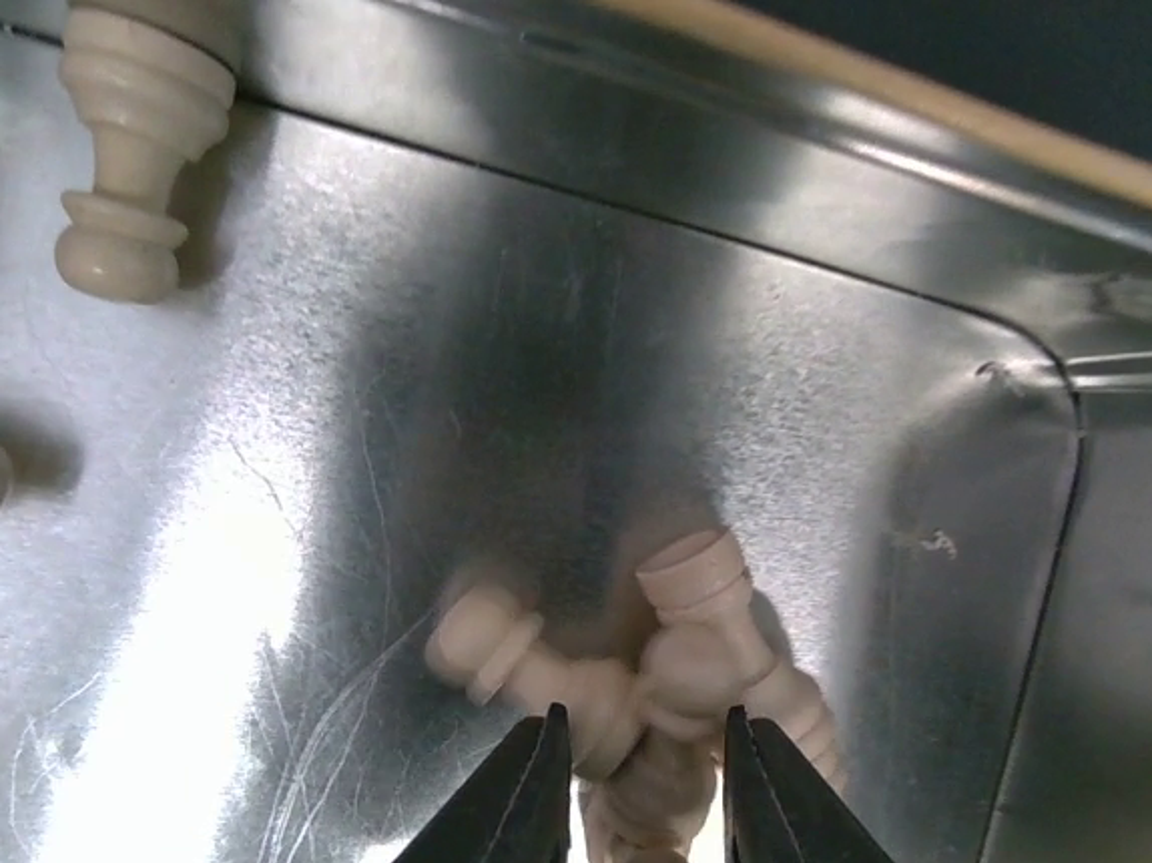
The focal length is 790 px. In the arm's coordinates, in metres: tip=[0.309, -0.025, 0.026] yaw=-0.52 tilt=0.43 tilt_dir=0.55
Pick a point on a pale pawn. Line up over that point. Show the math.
Pale pawn: at (488, 651)
Going straight down, the gripper lands at: (638, 736)
Error right in the picture ≈ -0.019 m
Error up in the picture ≈ 0.011 m
Picture right, in the arm's axes = (cos(yaw), sin(yaw)) = (cos(-0.52), sin(-0.52)) = (0.868, -0.497)
Picture up, in the arm's axes = (-sin(yaw), cos(yaw)) = (0.497, 0.868)
Move = error right × picture right + error up × picture up = -0.019 × (0.868, -0.497) + 0.011 × (0.497, 0.868) = (-0.011, 0.019) m
New position = tip + move = (0.309, -0.025) + (-0.011, 0.019) = (0.298, -0.006) m
Length of the move = √((-0.011)² + 0.019²) = 0.022 m
Lined up before the move (within 0.02 m)? 0.022 ≥ 0.02, so no
